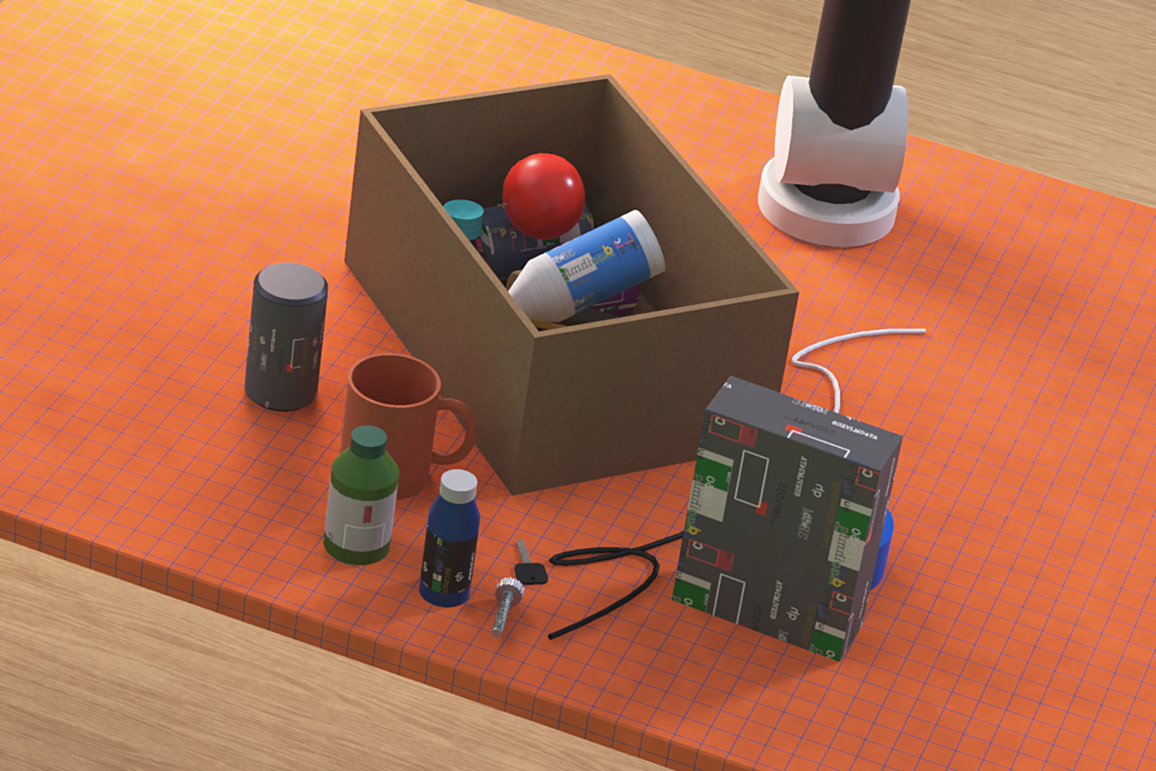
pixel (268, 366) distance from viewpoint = 3.4 m
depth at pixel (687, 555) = 3.2 m
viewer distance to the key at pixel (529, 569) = 3.2 m
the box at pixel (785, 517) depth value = 3.1 m
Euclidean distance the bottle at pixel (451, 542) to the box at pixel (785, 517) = 0.3 m
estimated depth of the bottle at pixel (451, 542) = 3.2 m
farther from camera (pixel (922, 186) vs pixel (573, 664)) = pixel (922, 186)
